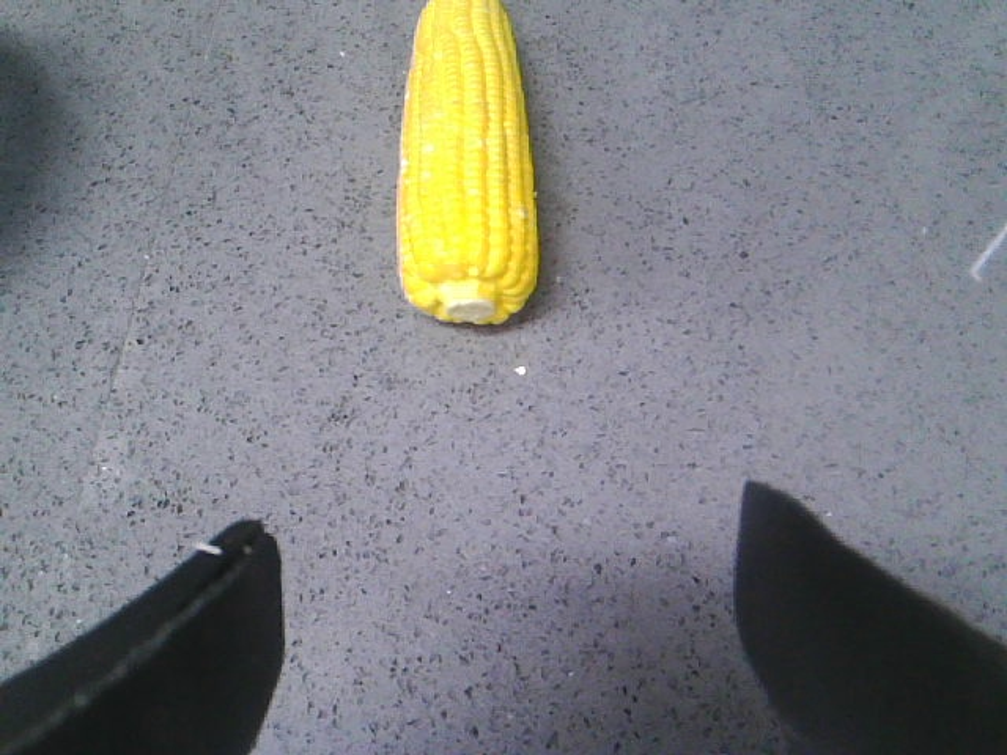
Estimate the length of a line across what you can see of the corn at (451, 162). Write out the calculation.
Real span ~ 4.8 cm
Edge pixels: (402, 162), (531, 162)
Span in the image = 531 - 402 = 129 px
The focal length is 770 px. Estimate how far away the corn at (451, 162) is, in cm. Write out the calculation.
Distance from the camera = focal length * real span / span in the image = 770 * 4.8 / 129 = 28.7 cm
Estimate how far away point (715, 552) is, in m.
0.25
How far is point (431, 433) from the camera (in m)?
0.27
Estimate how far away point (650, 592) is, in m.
0.25
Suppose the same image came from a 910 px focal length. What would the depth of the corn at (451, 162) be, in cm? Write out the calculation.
Distance from the camera = focal length * real span / span in the image = 910 * 4.8 / 129 = 33.9 cm
